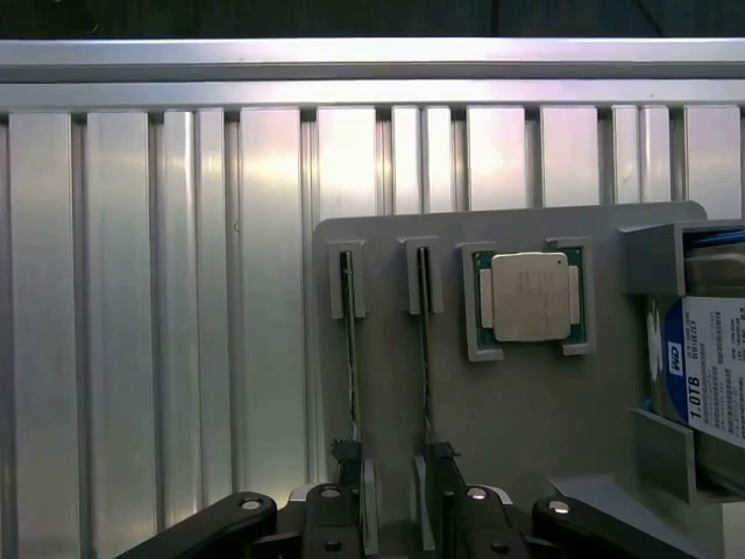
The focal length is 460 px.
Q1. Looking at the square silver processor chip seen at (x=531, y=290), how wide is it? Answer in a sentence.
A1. The physical width of the square silver processor chip seen at (x=531, y=290) comes out to 3.8 centimeters.

